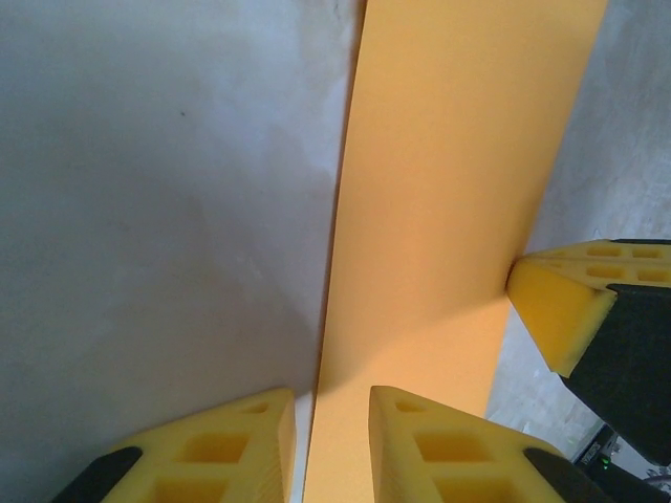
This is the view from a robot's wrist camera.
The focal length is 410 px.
So is point 141,133 further from the camera than 100 millimeters, would you say? (yes/no)
Answer: no
From the camera's point of view, which is nearer: point 281,135 or point 328,318?
Answer: point 281,135
How much distance separates the camera from point 66,301? Answer in millimetres. Digits only.
Answer: 56
Is the camera closer to point 405,446 than to point 490,202? (yes/no)
Answer: yes
Give the depth of point 340,437 relative to the camera. Answer in millimetres. Digits only.
Answer: 110
Next, the distance between point 66,301 and point 328,318. Answer in millimetres. Digits only.
Answer: 52
distance from point 405,446 to point 340,437? Answer in millimetres. Digits only.
Answer: 49
